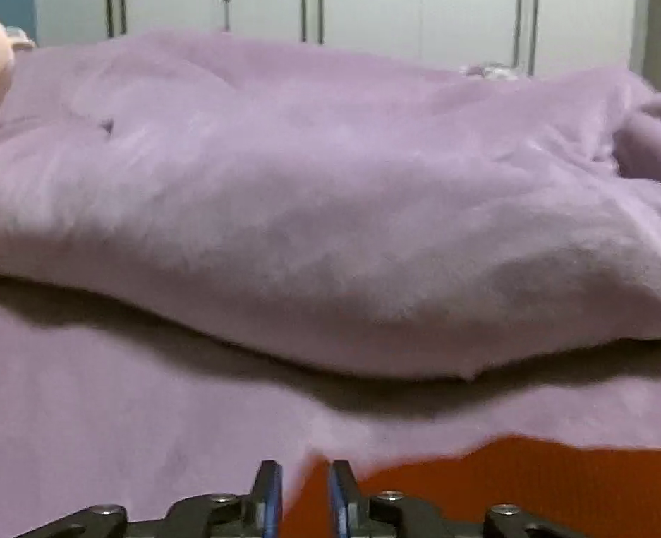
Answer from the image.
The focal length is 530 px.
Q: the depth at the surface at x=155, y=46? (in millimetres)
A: Roughly 927 millimetres from the viewpoint.
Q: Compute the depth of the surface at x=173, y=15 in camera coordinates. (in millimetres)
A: Somewhere near 1861 millimetres.
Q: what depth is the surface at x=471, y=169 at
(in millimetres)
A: 302 millimetres from the camera.
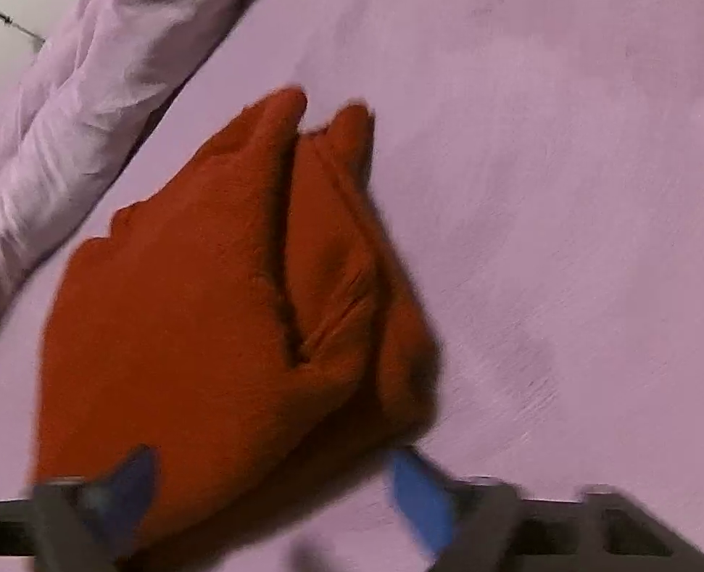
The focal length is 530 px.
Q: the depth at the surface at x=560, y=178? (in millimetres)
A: Roughly 158 millimetres from the viewpoint.
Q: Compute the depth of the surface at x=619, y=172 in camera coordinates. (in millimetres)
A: Somewhere near 144 millimetres.
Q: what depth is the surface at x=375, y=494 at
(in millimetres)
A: 152 millimetres from the camera.
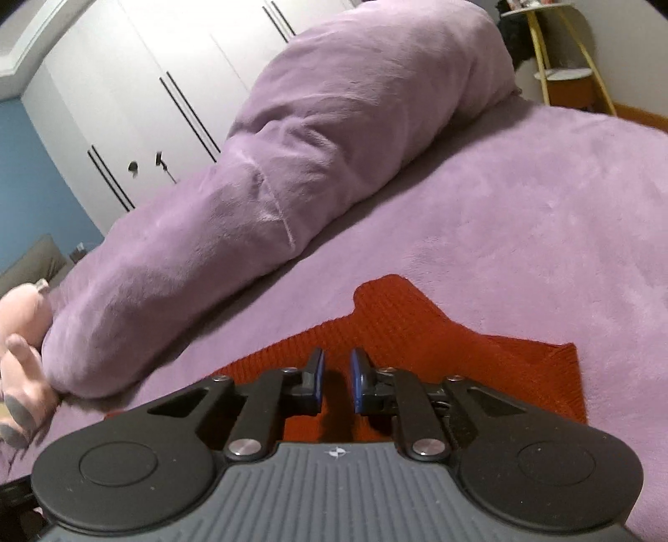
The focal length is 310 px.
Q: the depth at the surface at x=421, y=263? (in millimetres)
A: Roughly 205 millimetres from the viewpoint.
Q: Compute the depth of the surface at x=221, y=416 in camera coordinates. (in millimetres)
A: Somewhere near 73 millimetres.
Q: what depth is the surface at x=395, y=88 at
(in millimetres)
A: 270 millimetres from the camera.
